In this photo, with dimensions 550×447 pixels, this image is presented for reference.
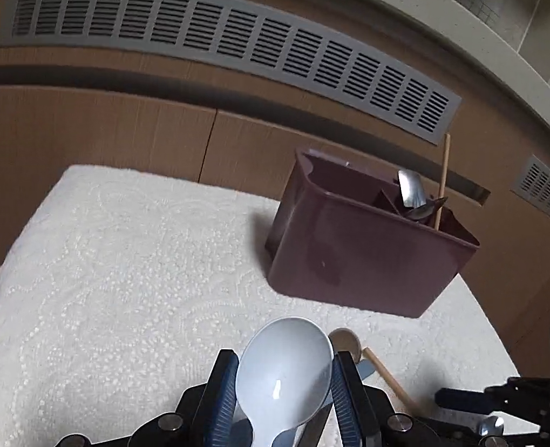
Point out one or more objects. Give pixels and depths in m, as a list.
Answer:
- white spoon [282,381]: 0.114 m

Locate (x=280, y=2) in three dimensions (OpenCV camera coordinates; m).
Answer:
(0.005, -0.240, 0.300)

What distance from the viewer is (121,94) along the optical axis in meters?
0.334

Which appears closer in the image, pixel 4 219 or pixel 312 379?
pixel 312 379

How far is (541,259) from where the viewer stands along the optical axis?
0.584 metres

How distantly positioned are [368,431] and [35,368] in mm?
194

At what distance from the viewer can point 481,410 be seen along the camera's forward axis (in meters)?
0.193

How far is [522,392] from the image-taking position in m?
0.175

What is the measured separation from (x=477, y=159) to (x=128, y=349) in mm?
503

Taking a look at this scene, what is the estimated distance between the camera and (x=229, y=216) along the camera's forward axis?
0.358 m

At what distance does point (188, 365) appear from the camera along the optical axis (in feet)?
0.643

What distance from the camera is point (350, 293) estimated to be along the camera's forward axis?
29.0 centimetres

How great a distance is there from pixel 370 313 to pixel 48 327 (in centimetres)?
27.7

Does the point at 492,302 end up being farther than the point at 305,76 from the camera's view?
Yes

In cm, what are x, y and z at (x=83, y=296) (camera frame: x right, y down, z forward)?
(-14.0, 4.8, 20.9)

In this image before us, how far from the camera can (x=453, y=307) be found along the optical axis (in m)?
0.362

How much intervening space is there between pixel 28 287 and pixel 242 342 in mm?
170

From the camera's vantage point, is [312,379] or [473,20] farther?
[473,20]
